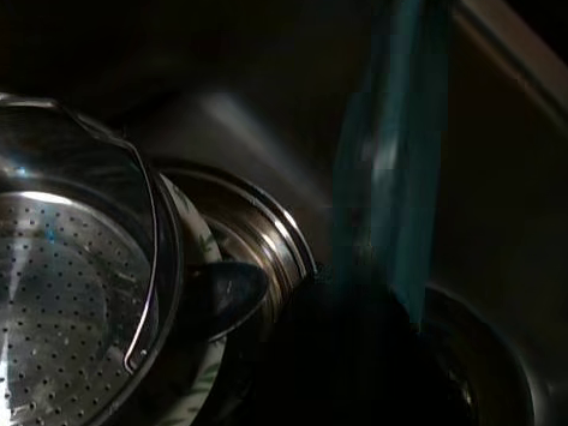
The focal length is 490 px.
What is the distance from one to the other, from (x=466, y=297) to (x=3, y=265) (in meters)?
0.35

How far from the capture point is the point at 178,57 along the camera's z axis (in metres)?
0.38

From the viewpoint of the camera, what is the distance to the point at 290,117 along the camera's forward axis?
1.320ft

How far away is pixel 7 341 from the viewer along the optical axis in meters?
0.26

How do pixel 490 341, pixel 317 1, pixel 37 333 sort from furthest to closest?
1. pixel 490 341
2. pixel 317 1
3. pixel 37 333

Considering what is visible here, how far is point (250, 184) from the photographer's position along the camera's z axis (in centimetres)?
35.3

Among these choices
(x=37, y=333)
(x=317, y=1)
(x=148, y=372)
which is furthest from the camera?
(x=317, y=1)

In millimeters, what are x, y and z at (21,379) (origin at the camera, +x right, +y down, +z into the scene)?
(-136, 86, 252)

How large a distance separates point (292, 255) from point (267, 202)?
4.4cm

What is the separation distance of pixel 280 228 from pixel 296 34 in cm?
14.0

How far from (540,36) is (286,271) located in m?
0.23

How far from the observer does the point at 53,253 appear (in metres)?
0.28

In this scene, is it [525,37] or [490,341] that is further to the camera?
[490,341]

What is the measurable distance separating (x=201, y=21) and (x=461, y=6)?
6.95 inches

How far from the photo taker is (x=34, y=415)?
0.787 feet

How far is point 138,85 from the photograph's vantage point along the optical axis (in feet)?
1.23

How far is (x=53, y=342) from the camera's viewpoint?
26.3 centimetres

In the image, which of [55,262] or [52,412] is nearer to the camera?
[52,412]

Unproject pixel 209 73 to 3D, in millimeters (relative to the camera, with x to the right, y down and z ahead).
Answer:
(-60, -111, 392)

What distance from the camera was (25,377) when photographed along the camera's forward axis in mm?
253

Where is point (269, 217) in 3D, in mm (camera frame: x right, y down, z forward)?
(-11, 4, 365)

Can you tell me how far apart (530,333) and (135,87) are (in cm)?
37.8

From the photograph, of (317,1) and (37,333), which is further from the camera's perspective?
(317,1)
